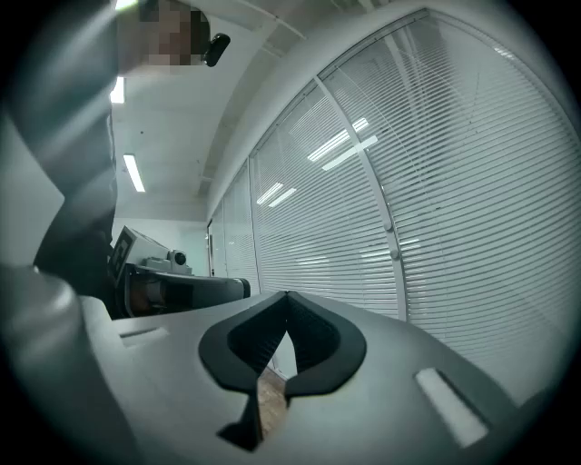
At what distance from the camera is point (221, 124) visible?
5.501 feet

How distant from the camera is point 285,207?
34.41 inches

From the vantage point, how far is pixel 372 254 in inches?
18.91

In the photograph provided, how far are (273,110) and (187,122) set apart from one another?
5.144 ft

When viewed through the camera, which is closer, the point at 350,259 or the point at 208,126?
the point at 350,259

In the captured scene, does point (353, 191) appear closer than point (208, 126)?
Yes

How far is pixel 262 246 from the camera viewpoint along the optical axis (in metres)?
1.075

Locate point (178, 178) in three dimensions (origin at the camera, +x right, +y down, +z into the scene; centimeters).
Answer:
(-253.2, -115.8, 246.8)

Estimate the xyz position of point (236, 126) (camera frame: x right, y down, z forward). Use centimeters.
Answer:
(-85.3, -161.9, 176.8)

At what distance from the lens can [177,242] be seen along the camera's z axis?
8.824 feet

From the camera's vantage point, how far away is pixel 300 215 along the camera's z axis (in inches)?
30.38

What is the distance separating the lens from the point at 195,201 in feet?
10.205

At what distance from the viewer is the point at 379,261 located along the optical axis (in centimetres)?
46.0

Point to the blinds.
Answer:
(454, 201)

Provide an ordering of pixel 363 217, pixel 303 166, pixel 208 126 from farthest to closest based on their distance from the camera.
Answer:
pixel 208 126, pixel 303 166, pixel 363 217

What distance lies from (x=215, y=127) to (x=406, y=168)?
8.149 ft

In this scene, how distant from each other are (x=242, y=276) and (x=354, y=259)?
3.992ft

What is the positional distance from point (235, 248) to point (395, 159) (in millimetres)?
1607
